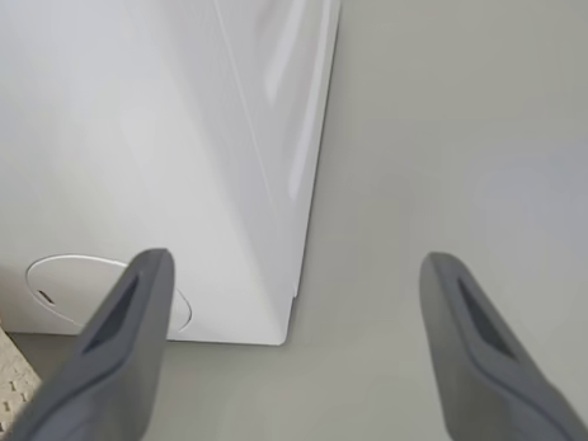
From the camera, the spot at pixel <352, 107> is more distant than the washing machine at <36, 29> by 31cm.
The distance of the washing machine at <36, 29> from the spot at pixel <33, 158> is about 7cm.
The Euclidean distance from the spot at pixel <352, 107> to the spot at pixel <122, 333> measures 47cm.
Between the spot at pixel <33, 158> and the spot at pixel <417, 226>, the nearer to the camera turns out to be the spot at pixel <33, 158>.
Depth-wise, the spot at pixel <457, 225> exceeds the spot at pixel <122, 333> by 36cm.
distance from the spot at pixel <398, 69> to the spot at pixel <521, 385> is roughly 50cm
The camera sees the spot at pixel <521, 385> at a depth of 7cm.
